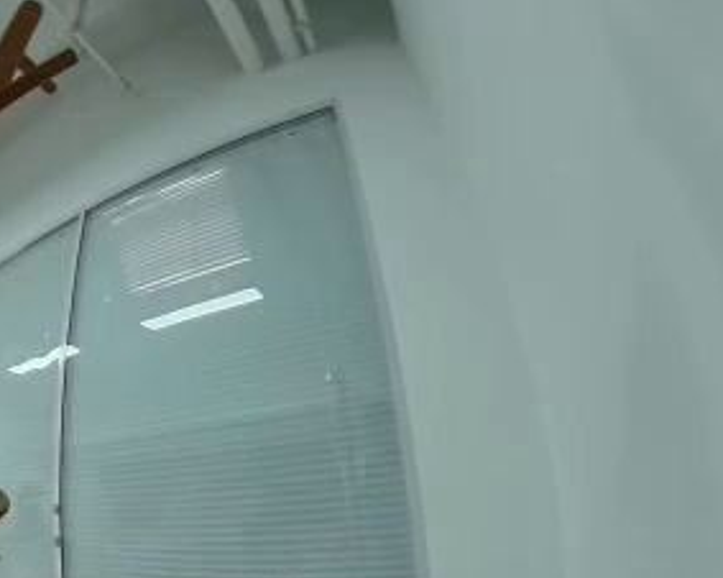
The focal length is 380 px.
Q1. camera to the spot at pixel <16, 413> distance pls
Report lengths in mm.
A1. 1001mm.

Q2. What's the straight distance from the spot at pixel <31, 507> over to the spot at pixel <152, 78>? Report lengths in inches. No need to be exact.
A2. 78in.

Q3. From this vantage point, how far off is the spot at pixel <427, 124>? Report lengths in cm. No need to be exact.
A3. 123cm.

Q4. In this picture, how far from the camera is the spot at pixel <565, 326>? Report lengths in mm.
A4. 618mm.

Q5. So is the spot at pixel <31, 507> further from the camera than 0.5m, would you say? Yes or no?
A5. Yes.

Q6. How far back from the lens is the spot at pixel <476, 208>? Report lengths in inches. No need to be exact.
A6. 41in.

